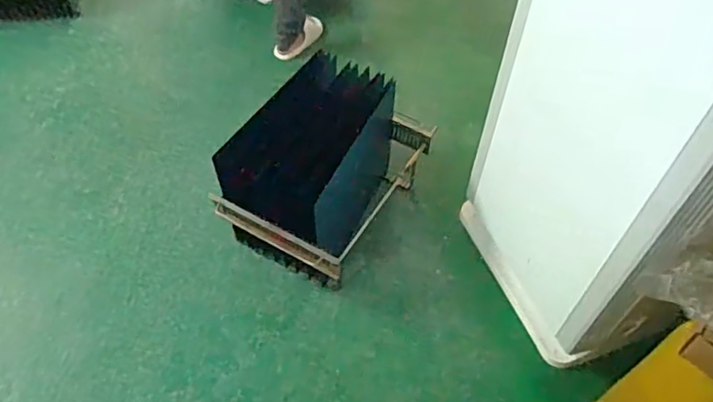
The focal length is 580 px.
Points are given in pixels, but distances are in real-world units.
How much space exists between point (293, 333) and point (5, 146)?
1.279 metres

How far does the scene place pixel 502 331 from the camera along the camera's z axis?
168.4 centimetres

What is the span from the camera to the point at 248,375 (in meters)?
1.573

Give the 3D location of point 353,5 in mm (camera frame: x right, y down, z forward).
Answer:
(-13, -895, 2664)

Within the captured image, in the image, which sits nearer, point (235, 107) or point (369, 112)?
point (369, 112)

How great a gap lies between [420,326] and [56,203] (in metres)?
1.262

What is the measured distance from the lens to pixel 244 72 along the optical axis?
2376mm

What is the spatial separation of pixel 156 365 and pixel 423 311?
2.524 feet

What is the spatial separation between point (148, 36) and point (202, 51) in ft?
0.808

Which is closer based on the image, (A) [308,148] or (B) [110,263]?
(A) [308,148]

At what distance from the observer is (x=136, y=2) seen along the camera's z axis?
100.48 inches

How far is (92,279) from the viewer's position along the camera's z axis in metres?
1.758

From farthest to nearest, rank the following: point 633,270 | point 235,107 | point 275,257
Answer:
point 235,107, point 275,257, point 633,270

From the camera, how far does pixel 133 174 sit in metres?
2.008

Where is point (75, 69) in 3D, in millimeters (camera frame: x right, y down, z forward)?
(-1116, -520, 2312)

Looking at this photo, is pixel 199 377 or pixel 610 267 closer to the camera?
pixel 610 267

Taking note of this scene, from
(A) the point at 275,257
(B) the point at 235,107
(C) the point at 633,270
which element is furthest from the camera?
(B) the point at 235,107

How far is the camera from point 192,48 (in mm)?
2442

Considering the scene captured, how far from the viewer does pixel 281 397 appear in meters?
1.537

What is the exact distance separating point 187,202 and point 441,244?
84.7cm

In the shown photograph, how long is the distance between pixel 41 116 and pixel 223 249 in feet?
3.080

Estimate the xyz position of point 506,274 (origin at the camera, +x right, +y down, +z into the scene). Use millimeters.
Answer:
(452, 220, 1758)

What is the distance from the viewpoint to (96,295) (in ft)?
5.659
